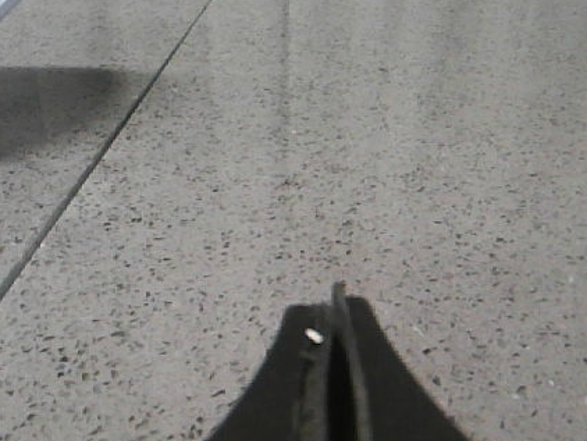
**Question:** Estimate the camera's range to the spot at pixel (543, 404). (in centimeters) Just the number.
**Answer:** 19.2

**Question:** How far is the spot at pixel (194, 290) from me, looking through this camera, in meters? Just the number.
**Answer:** 0.228

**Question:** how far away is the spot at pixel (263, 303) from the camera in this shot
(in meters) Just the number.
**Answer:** 0.223

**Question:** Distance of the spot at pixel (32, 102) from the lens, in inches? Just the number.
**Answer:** 13.3

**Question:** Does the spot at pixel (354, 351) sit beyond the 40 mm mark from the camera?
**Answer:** yes

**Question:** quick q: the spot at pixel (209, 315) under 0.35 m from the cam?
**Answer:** yes

